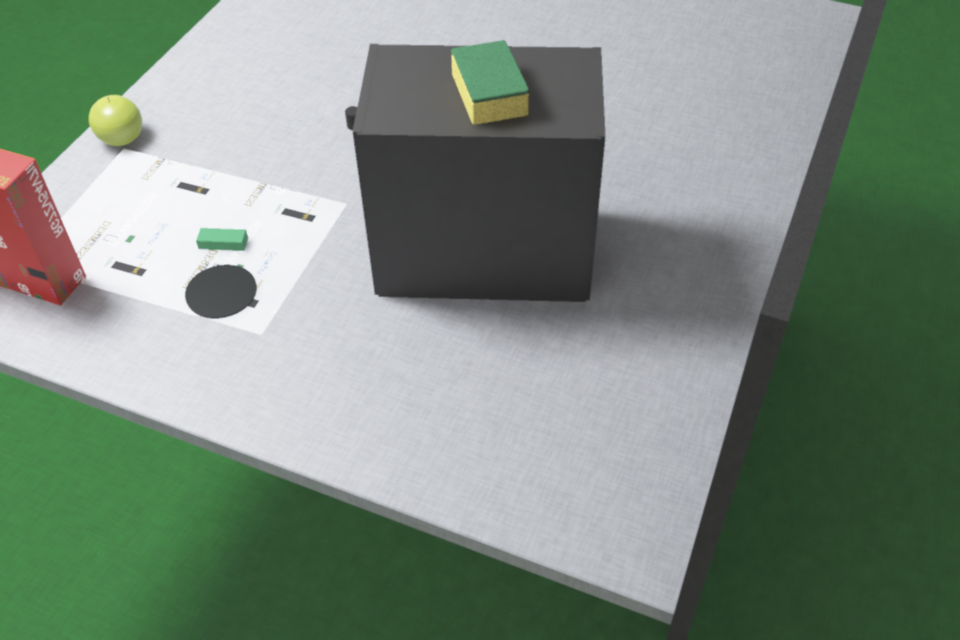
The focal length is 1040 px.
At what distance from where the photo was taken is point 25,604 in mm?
1997

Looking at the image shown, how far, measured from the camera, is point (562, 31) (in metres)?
1.82

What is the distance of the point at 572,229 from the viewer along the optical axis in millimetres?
1306

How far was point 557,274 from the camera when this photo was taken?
1369mm

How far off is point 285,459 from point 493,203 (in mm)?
399

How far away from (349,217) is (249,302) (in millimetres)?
207

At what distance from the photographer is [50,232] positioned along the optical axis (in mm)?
1355

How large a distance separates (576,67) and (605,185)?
304mm

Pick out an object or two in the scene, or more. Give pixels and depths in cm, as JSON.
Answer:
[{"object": "coaster", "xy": [220, 291], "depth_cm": 142.5}]

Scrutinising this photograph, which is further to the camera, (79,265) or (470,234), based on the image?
(79,265)

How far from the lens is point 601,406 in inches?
50.98

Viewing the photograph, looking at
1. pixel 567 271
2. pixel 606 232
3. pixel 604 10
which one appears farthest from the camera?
pixel 604 10

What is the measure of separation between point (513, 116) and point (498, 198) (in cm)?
10.6

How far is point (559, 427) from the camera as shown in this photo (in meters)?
1.27

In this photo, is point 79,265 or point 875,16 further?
point 79,265

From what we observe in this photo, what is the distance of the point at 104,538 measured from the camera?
6.847 ft

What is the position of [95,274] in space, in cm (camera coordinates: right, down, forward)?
(-53.6, -6.3, 145.5)

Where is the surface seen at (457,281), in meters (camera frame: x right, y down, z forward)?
(-0.030, -0.051, 1.389)
